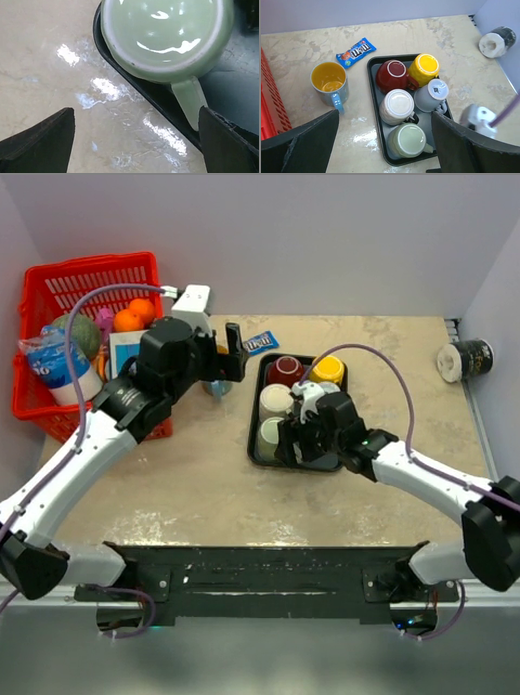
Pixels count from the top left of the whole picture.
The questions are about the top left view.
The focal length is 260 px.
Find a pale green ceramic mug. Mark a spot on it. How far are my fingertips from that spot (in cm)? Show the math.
Where the fingertips would meet: pixel (135, 113), depth ≈ 14.9 cm
Pale green ceramic mug: pixel (167, 12), depth ≈ 14.9 cm
Ahead = object depth - fingertip depth = 14.9 - 14.9 = 0.0 cm
Right of the fingertips ≈ 1.8 cm
Down from the fingertips ≈ -5.8 cm
Total distance = sqrt(ahead^2 + right^2 + down^2) = sqrt(0.0^2 + 1.8^2 + (-5.8)^2) = 6.1 cm
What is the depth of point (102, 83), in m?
0.258
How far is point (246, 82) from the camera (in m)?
0.221
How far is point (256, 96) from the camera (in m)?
0.220
